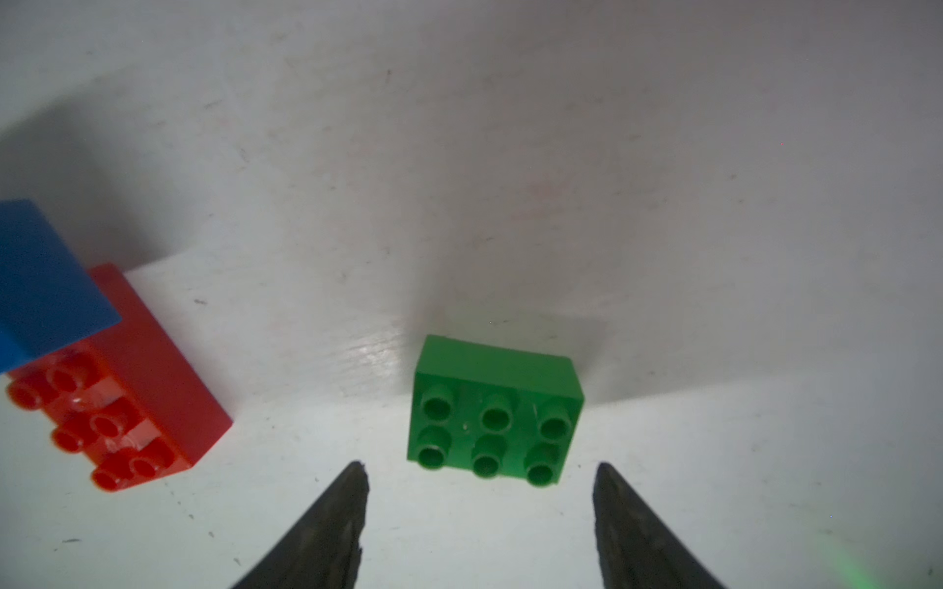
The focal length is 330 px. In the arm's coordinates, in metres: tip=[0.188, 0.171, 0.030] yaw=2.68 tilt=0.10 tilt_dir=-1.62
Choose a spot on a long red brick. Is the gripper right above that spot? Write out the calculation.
Long red brick: at (152, 377)
Where the gripper would land: (475, 470)
Offset right in the picture ≈ -0.104 m
Offset up in the picture ≈ 0.020 m
Picture right, in the arm's axes = (cos(yaw), sin(yaw)) = (cos(2.68), sin(2.68)) = (-0.895, 0.445)
Picture up, in the arm's axes = (-sin(yaw), cos(yaw)) = (-0.445, -0.895)
Move = offset right * picture right + offset up * picture up = -0.104 * (-0.895, 0.445) + 0.020 * (-0.445, -0.895) = (0.084, -0.064) m
Target = tip + move = (0.188, 0.171) + (0.084, -0.064) = (0.272, 0.107) m
Length of the move = sqrt(0.084^2 + (-0.064)^2) = 0.106 m
Lined up (within 0.02 m)? 0.106 >= 0.02, so no
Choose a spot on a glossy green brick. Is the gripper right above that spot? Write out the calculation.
Glossy green brick: at (495, 408)
Where the gripper would land: (475, 470)
Offset right in the picture ≈ 0.005 m
Offset up in the picture ≈ 0.021 m
Picture right, in the arm's axes = (cos(yaw), sin(yaw)) = (cos(2.68), sin(2.68)) = (-0.895, 0.445)
Picture up, in the arm's axes = (-sin(yaw), cos(yaw)) = (-0.445, -0.895)
Move = offset right * picture right + offset up * picture up = 0.005 * (-0.895, 0.445) + 0.021 * (-0.445, -0.895) = (-0.014, -0.017) m
Target = tip + move = (0.188, 0.171) + (-0.014, -0.017) = (0.174, 0.154) m
Length of the move = sqrt((-0.014)^2 + (-0.017)^2) = 0.022 m
Lined up (within 0.02 m)? 0.022 >= 0.02, so no
